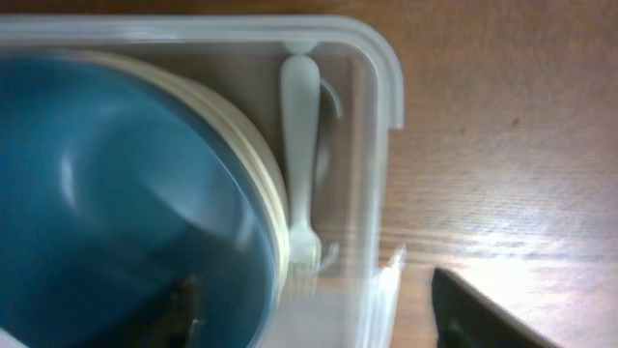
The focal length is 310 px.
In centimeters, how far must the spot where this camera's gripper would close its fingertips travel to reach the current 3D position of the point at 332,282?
15.2

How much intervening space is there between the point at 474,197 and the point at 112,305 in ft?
0.776

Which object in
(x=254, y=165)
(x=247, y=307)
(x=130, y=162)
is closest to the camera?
(x=254, y=165)

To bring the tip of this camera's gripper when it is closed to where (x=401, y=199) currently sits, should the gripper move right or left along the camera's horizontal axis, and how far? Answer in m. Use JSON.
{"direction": "right", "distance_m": 0.062}

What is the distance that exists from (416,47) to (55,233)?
0.780 feet

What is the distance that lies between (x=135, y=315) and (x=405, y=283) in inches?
7.89

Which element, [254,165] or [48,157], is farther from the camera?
[48,157]

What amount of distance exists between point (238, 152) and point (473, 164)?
143 mm

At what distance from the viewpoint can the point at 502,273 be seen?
213 millimetres

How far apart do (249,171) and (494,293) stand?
0.201 m

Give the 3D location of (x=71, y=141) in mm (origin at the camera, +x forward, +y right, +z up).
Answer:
(178, -134, 18)

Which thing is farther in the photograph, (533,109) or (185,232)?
(185,232)

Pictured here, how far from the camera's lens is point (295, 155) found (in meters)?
0.201

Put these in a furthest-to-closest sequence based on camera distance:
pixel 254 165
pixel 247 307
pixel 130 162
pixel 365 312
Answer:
pixel 365 312
pixel 130 162
pixel 247 307
pixel 254 165

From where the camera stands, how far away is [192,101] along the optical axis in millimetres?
125

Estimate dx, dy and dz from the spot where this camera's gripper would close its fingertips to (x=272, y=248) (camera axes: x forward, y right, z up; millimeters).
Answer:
(35, -14, 3)

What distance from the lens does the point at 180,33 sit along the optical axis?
18.6cm

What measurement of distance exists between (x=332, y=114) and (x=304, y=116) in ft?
0.056

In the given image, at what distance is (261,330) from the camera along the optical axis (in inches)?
5.73

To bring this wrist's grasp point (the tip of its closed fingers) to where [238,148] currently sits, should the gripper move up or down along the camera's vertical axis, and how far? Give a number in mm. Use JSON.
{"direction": "up", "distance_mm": 45}

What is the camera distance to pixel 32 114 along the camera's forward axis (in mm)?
150

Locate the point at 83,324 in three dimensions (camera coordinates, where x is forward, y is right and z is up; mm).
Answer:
(182, -131, -89)

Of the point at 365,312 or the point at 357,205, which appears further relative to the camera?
the point at 365,312

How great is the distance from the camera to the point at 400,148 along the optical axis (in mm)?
193

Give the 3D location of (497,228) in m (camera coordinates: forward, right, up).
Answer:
(0.201, 0.124, -0.036)

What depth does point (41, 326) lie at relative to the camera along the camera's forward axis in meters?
0.173

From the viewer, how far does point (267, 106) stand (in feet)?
0.638
